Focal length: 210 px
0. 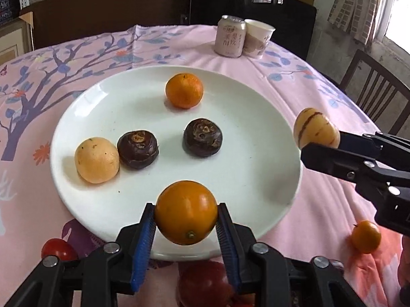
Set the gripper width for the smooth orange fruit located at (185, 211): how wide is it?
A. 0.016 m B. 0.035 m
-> B. 0.035 m
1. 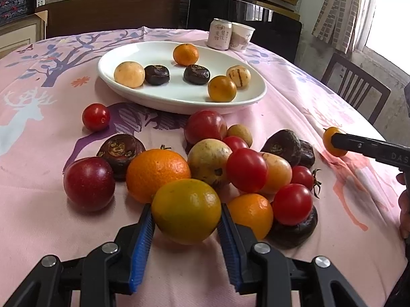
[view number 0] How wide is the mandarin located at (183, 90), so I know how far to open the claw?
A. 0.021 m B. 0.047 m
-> B. 0.047 m
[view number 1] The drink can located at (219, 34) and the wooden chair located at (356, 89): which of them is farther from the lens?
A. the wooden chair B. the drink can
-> A. the wooden chair
